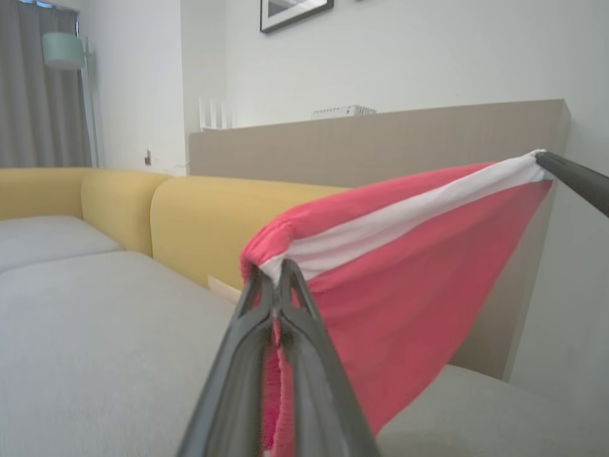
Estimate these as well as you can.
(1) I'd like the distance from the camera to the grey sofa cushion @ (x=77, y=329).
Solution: Somewhere near 631 millimeters.
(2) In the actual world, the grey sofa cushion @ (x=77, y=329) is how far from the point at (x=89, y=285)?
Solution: Approximately 274 millimeters.
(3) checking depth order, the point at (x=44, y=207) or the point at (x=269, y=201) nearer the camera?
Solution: The closer one is the point at (x=269, y=201).
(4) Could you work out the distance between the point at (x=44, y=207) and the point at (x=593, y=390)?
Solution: Best guess: 2947 millimeters.
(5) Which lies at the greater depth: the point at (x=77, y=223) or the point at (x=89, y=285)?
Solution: The farther one is the point at (x=77, y=223).
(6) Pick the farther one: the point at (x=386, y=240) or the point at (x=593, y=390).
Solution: Looks like the point at (x=593, y=390).
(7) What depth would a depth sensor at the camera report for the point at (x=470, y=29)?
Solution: It's roughly 1006 millimeters from the lens.
